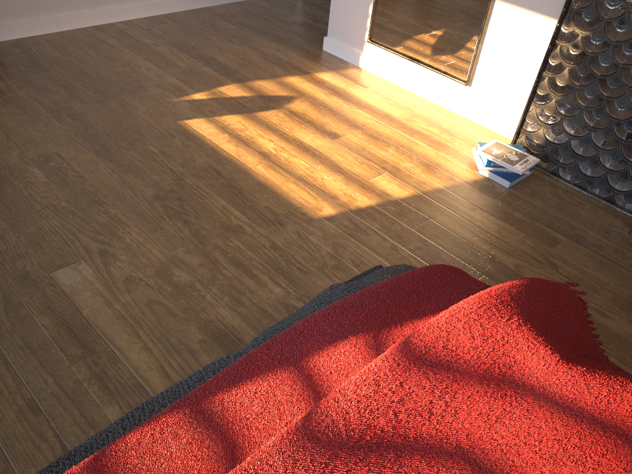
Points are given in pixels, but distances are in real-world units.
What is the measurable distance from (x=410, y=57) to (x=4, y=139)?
200cm

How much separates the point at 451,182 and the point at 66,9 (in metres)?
2.45

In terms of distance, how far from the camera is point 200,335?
5.35 feet

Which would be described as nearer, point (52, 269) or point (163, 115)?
point (52, 269)

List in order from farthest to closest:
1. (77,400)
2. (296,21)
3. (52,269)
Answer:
(296,21) → (52,269) → (77,400)

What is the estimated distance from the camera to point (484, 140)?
278 centimetres

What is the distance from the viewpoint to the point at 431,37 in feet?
9.62

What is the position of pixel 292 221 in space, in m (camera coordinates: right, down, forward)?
(-0.09, -0.06, 2.11)

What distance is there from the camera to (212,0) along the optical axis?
13.0ft

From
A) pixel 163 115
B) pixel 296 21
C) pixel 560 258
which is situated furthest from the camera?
pixel 296 21

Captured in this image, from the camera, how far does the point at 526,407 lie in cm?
82

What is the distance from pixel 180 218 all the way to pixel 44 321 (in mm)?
613

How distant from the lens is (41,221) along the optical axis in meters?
1.97

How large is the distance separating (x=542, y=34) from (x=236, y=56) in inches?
64.7

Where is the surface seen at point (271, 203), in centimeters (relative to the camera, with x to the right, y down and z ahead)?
(-17, -13, 219)

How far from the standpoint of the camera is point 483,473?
74cm

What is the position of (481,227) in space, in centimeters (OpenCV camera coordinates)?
(64, -4, 220)

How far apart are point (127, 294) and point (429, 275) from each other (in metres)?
0.98

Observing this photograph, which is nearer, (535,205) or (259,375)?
(259,375)

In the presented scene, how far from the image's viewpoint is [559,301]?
46.4 inches

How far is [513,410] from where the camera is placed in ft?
2.68

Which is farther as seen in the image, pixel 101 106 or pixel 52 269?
pixel 101 106

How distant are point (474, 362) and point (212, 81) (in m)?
2.51
